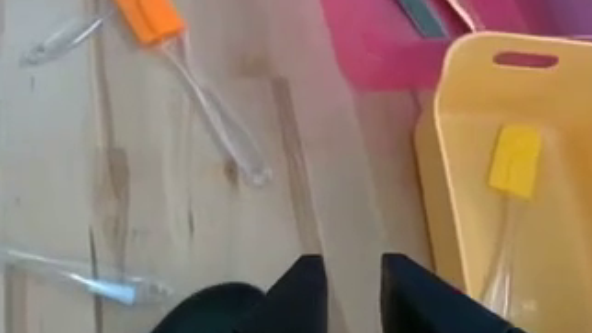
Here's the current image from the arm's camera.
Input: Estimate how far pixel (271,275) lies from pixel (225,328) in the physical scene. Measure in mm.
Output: About 49 mm
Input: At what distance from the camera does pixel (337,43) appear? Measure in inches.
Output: About 16.8 in
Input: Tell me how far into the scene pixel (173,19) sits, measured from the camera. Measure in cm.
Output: About 39.6 cm
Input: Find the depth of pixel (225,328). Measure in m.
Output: About 0.309 m
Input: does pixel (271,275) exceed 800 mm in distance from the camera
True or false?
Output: False
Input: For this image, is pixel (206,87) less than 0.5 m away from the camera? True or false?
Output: True
